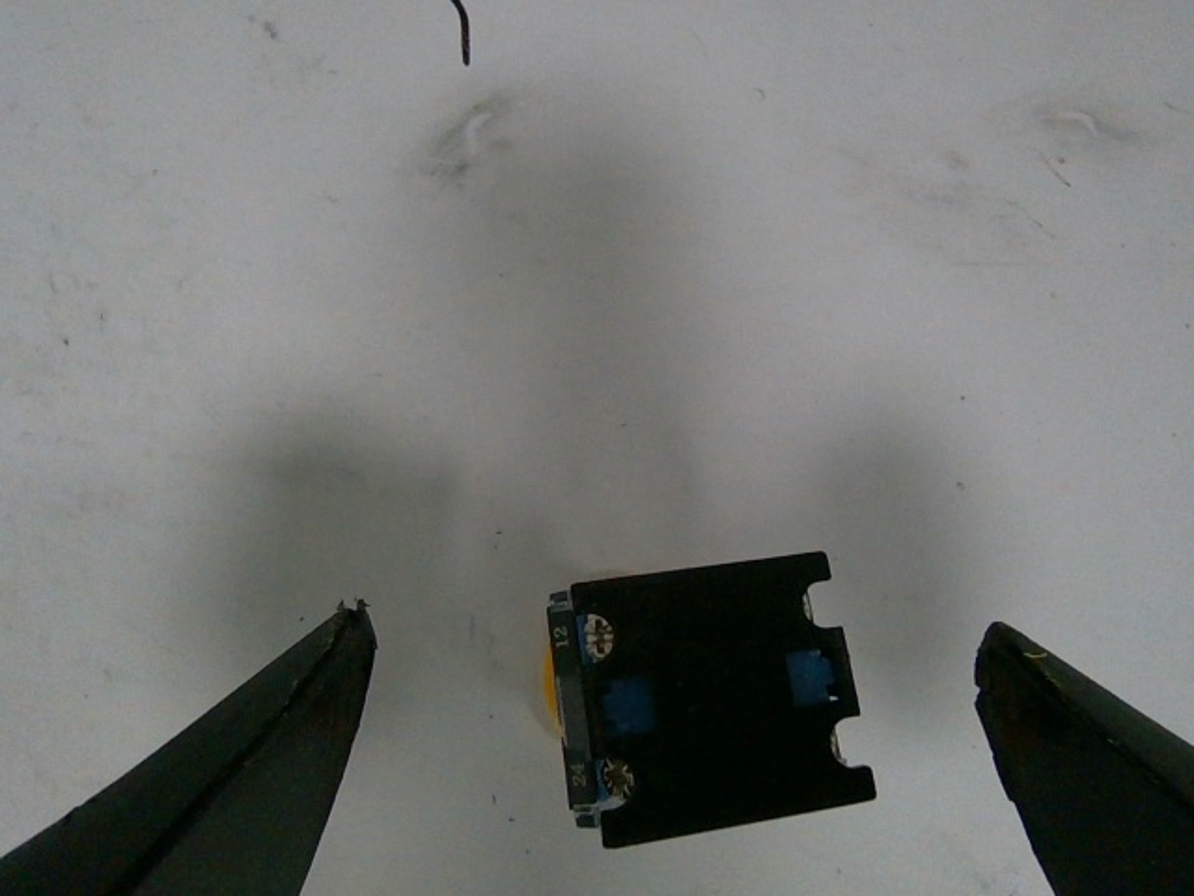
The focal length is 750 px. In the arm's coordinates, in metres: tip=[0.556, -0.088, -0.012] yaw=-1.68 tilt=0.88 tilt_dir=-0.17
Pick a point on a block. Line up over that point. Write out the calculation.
Block: at (719, 697)
Going straight down, the gripper lands at: (663, 614)
Offset right in the picture ≈ 0.004 m
Offset up in the picture ≈ -0.012 m
Picture right, in the arm's axes = (cos(yaw), sin(yaw)) = (cos(-1.68), sin(-1.68)) = (-0.109, -0.994)
Picture up, in the arm's axes = (-sin(yaw), cos(yaw)) = (0.994, -0.109)
Move = offset right × picture right + offset up × picture up = 0.004 × (-0.109, -0.994) + (-0.012) × (0.994, -0.109) = (-0.012, -0.003) m
Target = tip + move = (0.556, -0.088) + (-0.012, -0.003) = (0.544, -0.091) m
Distance to move = √((-0.012)² + (-0.003)²) = 0.012 m
Already lined up (within 0.02 m)? 0.012 < 0.02, so yes
